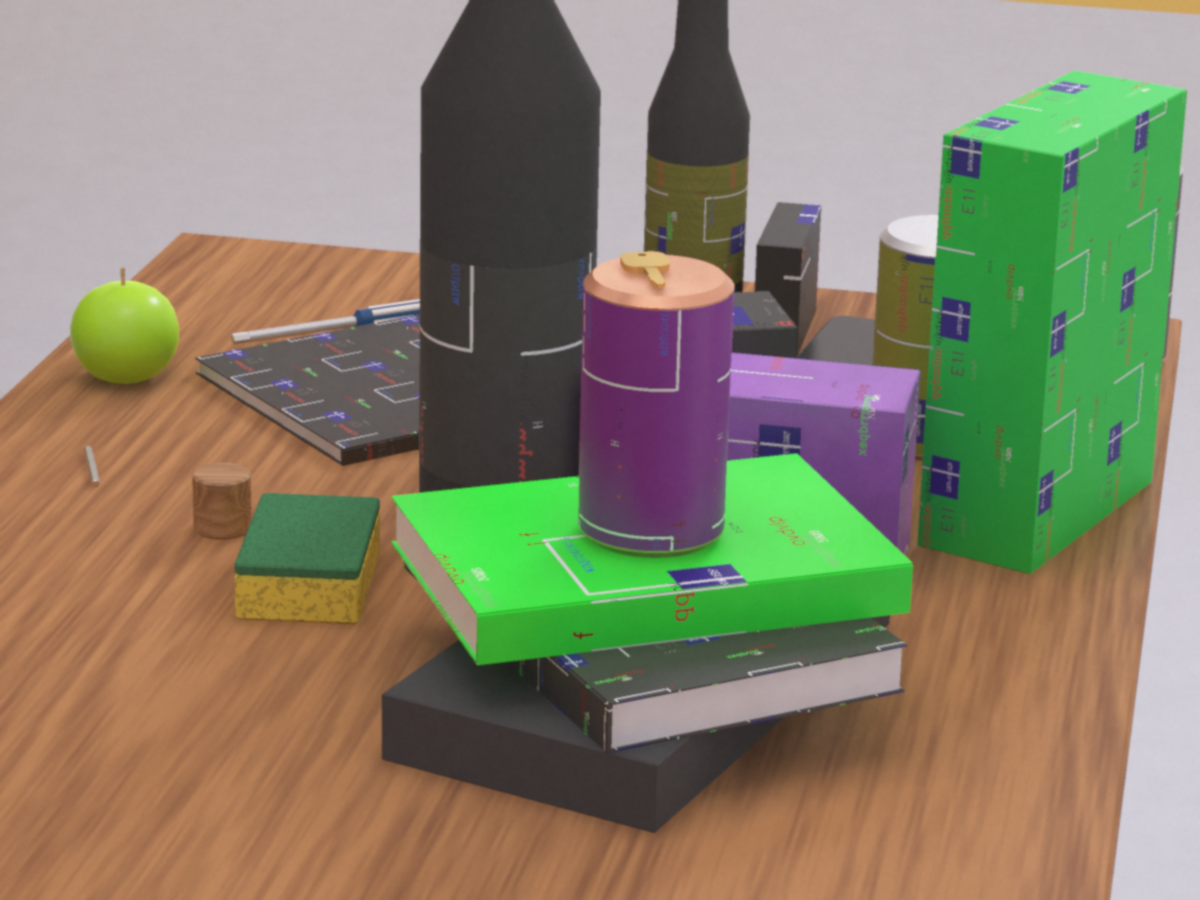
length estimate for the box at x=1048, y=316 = 0.26 metres.
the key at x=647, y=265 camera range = 1.44 metres.
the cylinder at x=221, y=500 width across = 0.03 metres.
